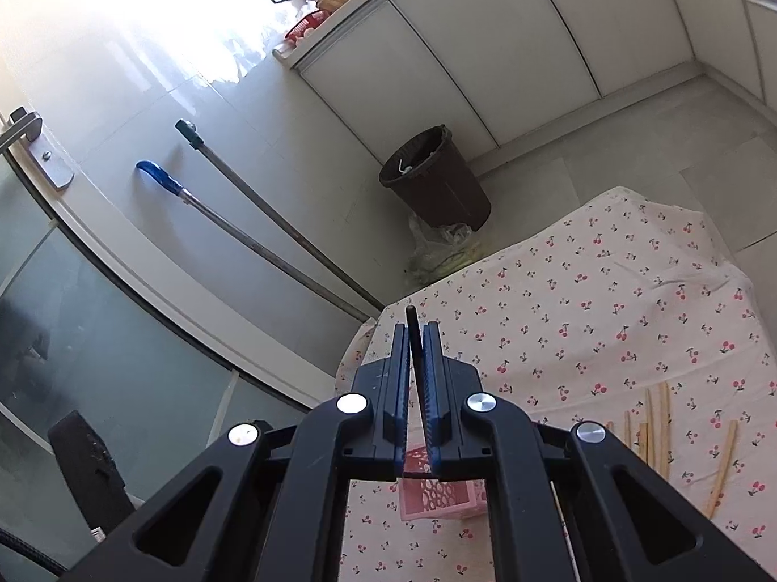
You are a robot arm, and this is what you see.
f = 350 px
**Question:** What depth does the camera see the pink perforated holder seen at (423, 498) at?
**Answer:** About 275 mm

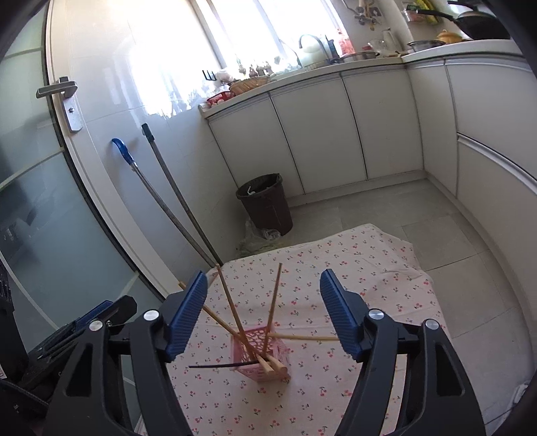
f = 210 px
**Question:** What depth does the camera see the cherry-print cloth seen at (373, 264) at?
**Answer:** About 431 mm

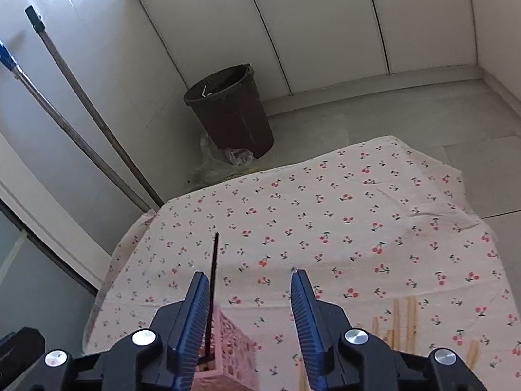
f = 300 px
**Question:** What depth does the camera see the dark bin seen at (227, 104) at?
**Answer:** About 908 mm

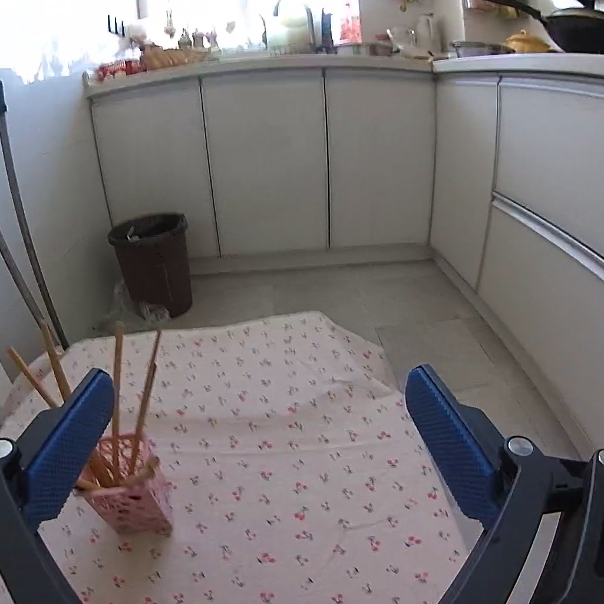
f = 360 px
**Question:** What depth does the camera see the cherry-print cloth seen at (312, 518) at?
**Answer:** About 321 mm

